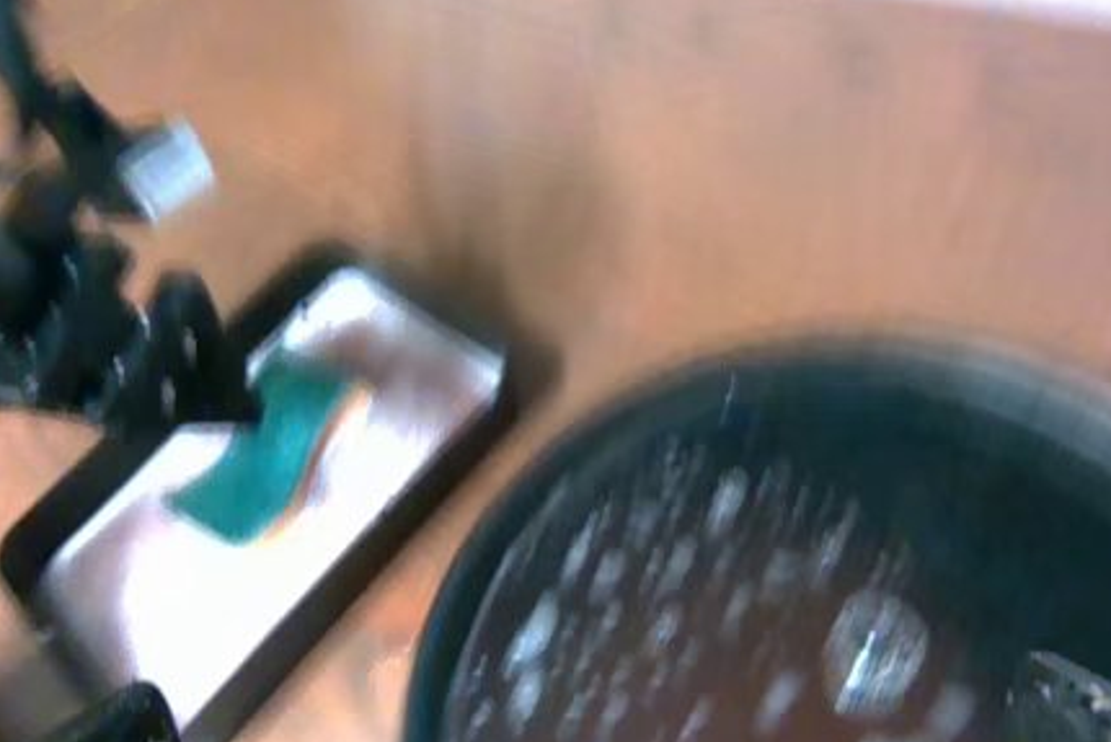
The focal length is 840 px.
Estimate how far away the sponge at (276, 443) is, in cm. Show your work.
Actual span ≈ 10.9 cm
Endpoints: (213, 531), (330, 370)
Span in pixels = √((330 − 213)² + (531 − 370)²) = 199 px
Depth = focal length × actual span ÷ span in pixels = 840 × 10.9 ÷ 199 = 46.0 cm
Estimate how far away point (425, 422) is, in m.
0.468
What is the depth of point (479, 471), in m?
0.445
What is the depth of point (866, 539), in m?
0.367
